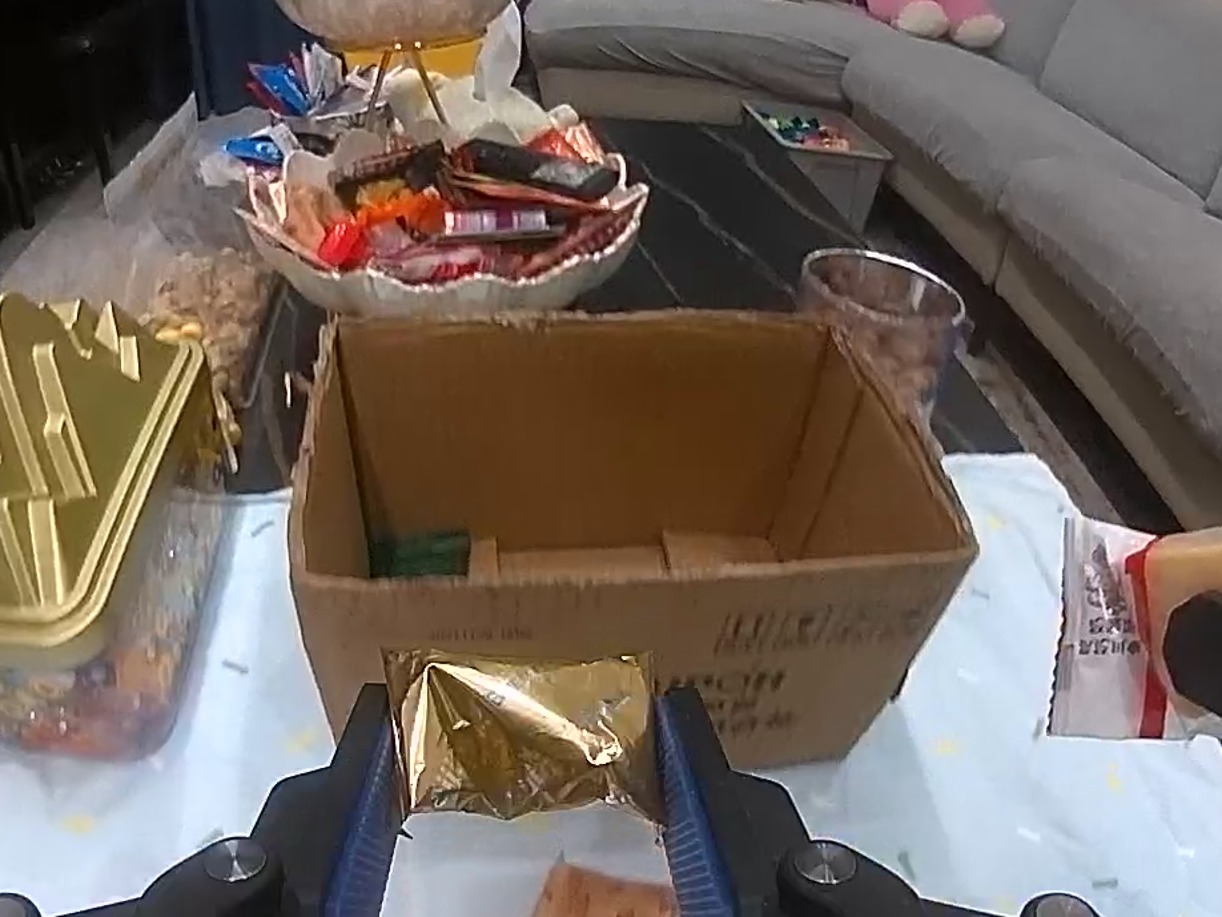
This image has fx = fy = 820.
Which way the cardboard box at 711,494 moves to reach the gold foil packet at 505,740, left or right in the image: left.
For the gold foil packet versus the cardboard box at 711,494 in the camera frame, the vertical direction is down.
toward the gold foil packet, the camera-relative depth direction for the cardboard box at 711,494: closer
